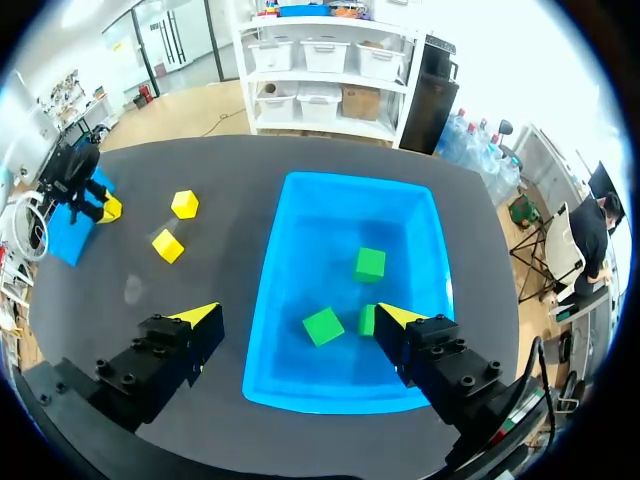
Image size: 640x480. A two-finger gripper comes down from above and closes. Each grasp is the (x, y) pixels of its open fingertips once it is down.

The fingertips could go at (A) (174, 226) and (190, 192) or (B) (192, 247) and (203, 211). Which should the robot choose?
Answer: A

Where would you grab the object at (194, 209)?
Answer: [[173, 220], [202, 197]]

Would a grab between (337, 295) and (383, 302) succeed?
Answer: No

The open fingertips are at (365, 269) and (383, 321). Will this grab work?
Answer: No

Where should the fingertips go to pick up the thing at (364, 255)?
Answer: [[344, 264], [387, 273]]

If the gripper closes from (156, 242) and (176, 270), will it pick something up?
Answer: Yes

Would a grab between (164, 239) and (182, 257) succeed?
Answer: Yes

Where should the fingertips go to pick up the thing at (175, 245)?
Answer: [[155, 263], [186, 232]]

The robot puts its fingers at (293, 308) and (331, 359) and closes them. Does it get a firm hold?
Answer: No

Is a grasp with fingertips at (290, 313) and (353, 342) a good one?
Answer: No

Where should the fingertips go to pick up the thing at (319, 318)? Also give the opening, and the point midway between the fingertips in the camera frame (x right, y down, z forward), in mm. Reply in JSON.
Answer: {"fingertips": [[299, 339], [344, 316]], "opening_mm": 51, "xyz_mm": [16, 98, 201]}

